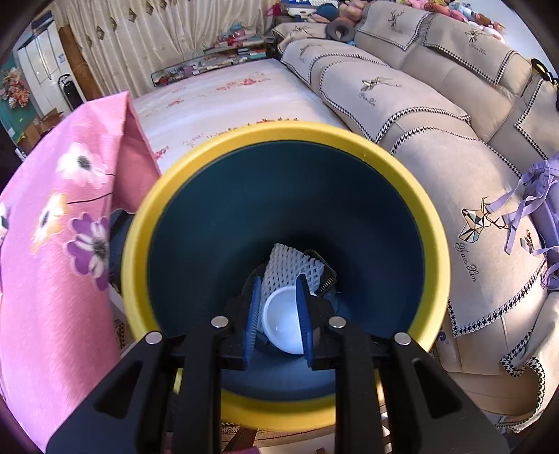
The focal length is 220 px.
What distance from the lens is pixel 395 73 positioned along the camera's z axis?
2.524 ft

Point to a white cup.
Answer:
[281, 327]

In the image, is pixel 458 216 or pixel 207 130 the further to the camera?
pixel 207 130

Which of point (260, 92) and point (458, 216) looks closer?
point (458, 216)

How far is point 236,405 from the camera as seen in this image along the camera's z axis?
0.283 feet

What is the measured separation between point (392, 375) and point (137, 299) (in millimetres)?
150

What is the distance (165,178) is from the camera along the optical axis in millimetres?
166

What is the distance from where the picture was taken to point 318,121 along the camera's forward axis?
39.55 inches

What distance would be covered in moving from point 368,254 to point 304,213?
92mm

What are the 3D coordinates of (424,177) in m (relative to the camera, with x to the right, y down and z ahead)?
(0.428, -0.150, 0.508)

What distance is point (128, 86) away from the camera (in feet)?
5.584

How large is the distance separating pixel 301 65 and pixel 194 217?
4.743ft

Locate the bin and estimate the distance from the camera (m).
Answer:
(168, 196), 0.167 m

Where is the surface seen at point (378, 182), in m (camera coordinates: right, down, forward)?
(0.090, -0.041, 0.173)

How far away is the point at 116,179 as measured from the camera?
1.176 feet

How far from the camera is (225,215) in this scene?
0.232 metres

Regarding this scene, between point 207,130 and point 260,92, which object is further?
point 260,92

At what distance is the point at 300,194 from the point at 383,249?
10.9 centimetres

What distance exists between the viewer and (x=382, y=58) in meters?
1.031
